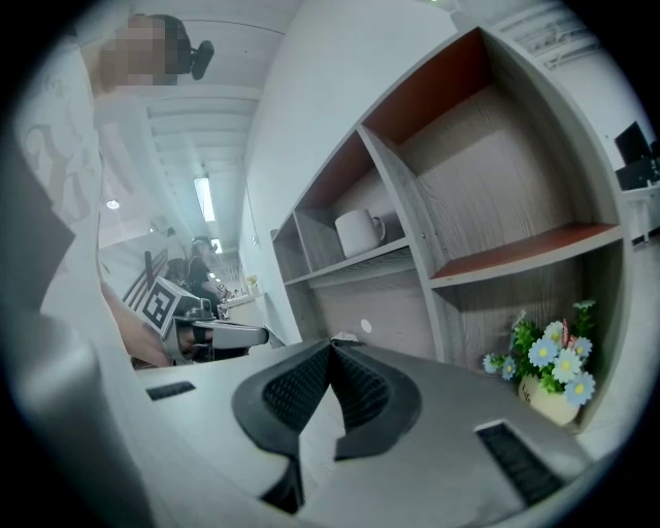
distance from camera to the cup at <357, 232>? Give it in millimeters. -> About 315 mm.
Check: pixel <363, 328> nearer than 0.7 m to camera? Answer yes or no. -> Yes.
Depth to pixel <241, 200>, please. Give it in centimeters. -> About 208.8 cm.
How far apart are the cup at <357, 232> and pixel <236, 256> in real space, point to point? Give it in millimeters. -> About 3501 mm.
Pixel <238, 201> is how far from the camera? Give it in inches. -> About 89.8 in.
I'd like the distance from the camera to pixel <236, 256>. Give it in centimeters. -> About 311.7 cm.
